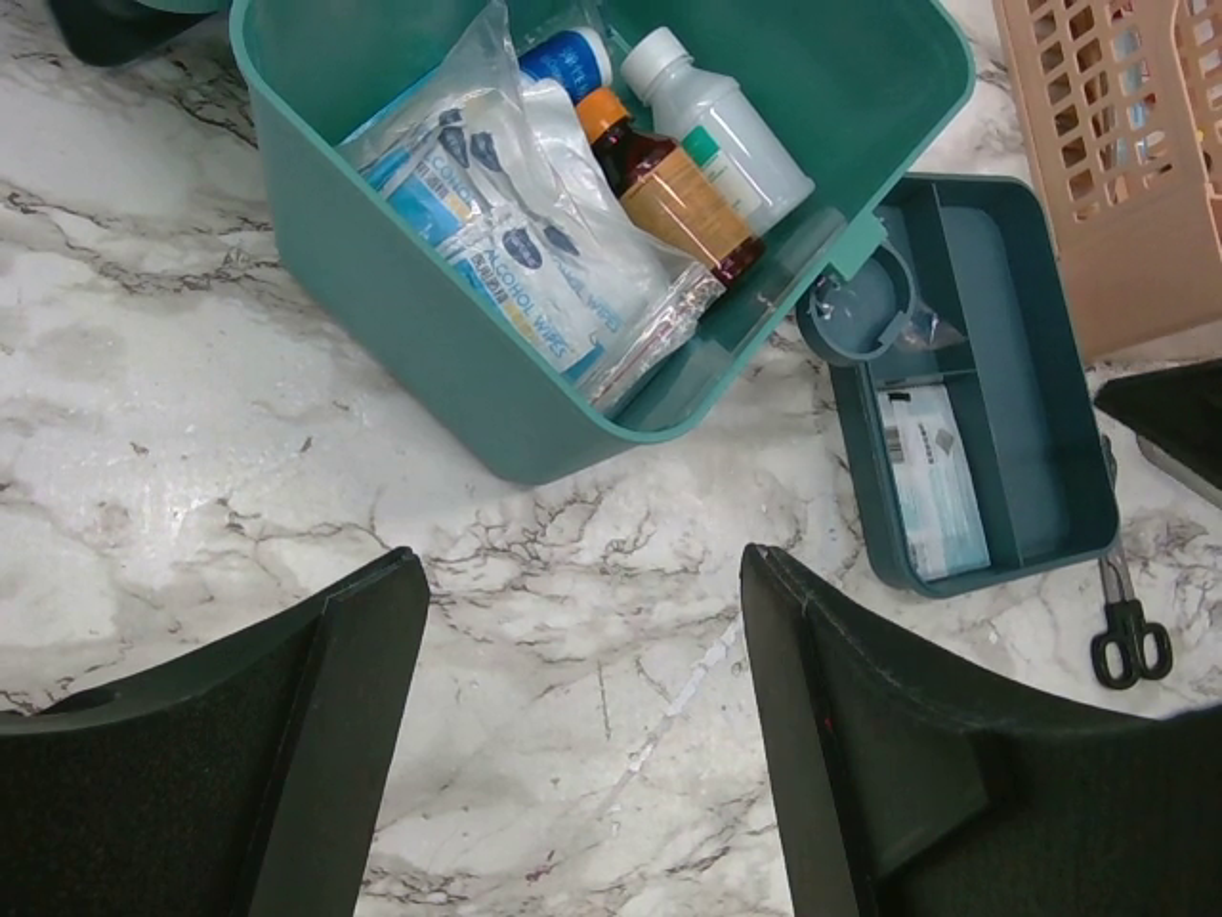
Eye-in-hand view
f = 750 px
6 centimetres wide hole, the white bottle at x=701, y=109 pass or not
yes
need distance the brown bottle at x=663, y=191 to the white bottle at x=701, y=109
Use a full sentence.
The brown bottle at x=663, y=191 and the white bottle at x=701, y=109 sit about 4.7 centimetres from each other.
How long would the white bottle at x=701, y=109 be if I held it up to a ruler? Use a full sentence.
In the real world, the longest dimension of the white bottle at x=701, y=109 is about 9.9 centimetres.
